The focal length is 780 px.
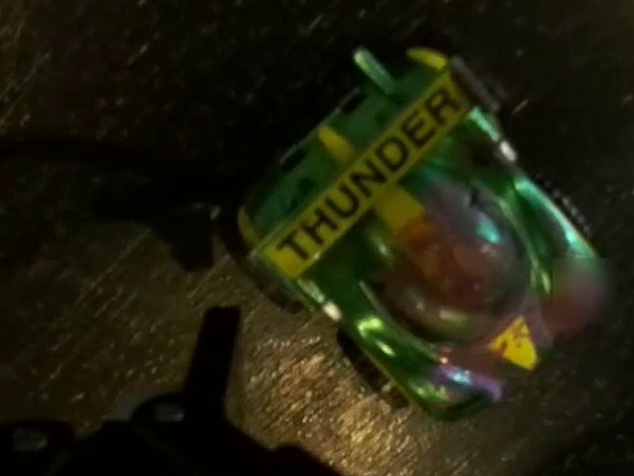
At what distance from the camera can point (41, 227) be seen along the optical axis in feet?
0.590

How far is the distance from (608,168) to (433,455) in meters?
0.087

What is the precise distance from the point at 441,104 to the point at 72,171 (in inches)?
3.51

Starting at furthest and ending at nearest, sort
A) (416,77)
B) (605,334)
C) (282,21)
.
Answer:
(605,334) → (282,21) → (416,77)

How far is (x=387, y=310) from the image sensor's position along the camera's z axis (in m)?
0.150

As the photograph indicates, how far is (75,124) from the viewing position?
0.176 metres

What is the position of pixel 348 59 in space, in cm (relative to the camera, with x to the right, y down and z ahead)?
(0.7, -4.1, 18.0)

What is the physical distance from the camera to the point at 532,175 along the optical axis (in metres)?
0.192

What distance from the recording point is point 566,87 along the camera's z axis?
18.8cm

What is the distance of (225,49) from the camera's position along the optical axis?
176mm

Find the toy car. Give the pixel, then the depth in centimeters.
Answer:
(408, 224), 14.1 centimeters

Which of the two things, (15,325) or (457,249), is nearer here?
(457,249)

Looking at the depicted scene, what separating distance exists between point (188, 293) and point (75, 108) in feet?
0.166

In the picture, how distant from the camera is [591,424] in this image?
0.211 meters

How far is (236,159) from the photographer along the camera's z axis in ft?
0.597

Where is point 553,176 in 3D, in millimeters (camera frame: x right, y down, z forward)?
(58, -15, 193)

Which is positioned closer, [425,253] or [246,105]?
[425,253]
